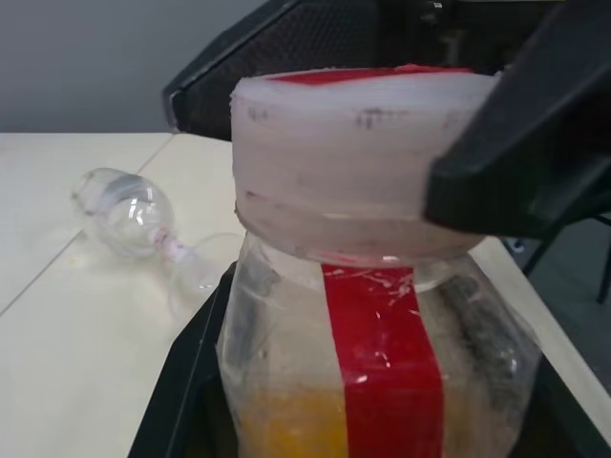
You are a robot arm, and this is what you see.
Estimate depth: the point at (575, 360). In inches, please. 10.1 in
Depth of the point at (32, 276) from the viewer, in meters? 0.314 m
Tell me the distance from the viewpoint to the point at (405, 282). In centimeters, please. 6.0 cm
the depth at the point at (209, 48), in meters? 0.072 m
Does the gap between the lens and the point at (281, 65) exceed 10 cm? no
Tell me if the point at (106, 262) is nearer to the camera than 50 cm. yes
